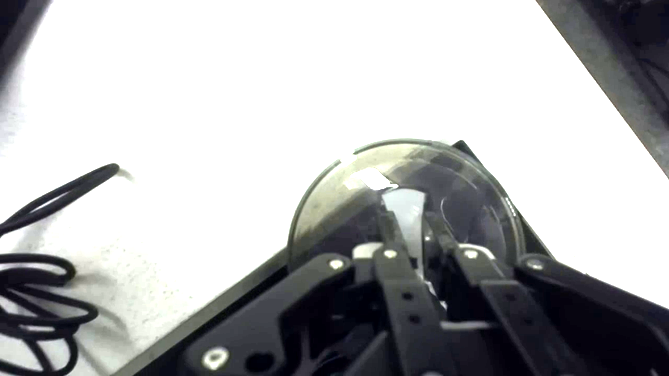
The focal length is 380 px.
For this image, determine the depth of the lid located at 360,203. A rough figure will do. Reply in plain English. I'd estimate 180 mm.
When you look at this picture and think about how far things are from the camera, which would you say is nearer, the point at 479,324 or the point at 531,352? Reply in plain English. The point at 531,352, it seems.
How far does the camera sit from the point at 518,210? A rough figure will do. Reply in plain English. Its depth is about 242 mm.
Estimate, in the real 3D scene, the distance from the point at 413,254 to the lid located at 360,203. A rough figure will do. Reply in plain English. roughly 37 mm
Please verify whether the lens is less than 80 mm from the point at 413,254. no
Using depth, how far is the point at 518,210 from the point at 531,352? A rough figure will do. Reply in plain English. roughly 184 mm
